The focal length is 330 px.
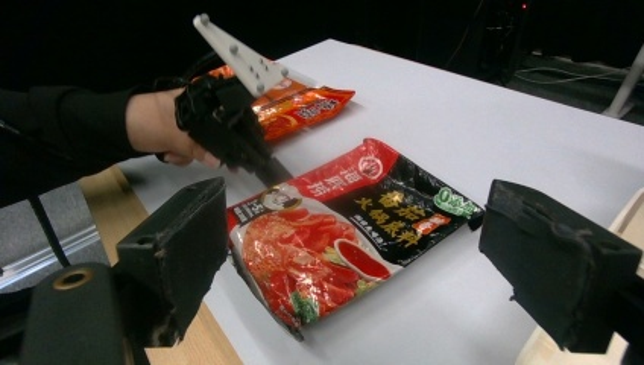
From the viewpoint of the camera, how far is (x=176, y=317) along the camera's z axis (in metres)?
0.069

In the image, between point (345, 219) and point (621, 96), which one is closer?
point (345, 219)

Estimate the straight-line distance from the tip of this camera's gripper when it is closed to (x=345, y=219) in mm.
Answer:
186

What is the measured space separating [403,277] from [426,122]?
24.7cm

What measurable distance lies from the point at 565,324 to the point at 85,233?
58.44 inches

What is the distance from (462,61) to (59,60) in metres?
1.559

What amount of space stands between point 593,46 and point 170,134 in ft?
7.470

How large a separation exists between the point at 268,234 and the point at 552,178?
11.66 inches

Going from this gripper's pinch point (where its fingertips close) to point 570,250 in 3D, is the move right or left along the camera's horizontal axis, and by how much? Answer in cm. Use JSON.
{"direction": "right", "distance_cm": 4.1}

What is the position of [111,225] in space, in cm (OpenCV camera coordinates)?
(-23.6, 5.0, 37.0)

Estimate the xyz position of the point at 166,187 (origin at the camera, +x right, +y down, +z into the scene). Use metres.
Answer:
(-0.185, 0.007, 0.393)

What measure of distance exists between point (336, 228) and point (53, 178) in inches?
12.29

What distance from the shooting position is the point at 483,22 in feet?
4.741

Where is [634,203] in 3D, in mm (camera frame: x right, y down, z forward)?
(232, 16, 243)

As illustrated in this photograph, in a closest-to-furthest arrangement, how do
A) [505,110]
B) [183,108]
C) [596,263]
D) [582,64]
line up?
[596,263] → [183,108] → [505,110] → [582,64]

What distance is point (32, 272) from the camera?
110.8 centimetres

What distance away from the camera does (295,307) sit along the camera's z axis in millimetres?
236

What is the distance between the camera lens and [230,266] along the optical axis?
0.299m

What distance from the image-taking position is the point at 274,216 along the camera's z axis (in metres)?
0.296

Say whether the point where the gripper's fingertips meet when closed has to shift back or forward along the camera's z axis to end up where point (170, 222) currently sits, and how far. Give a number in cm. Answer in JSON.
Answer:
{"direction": "back", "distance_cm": 4.3}

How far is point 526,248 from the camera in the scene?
78 millimetres

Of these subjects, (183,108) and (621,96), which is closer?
(183,108)

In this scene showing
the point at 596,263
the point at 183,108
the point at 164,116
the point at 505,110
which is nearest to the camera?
the point at 596,263

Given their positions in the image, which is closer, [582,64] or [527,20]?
[527,20]

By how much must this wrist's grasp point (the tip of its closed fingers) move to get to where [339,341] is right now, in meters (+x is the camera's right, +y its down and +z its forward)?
(0.004, 0.110, 0.127)

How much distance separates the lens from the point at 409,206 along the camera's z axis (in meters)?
0.306

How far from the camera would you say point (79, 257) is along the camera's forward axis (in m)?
1.125
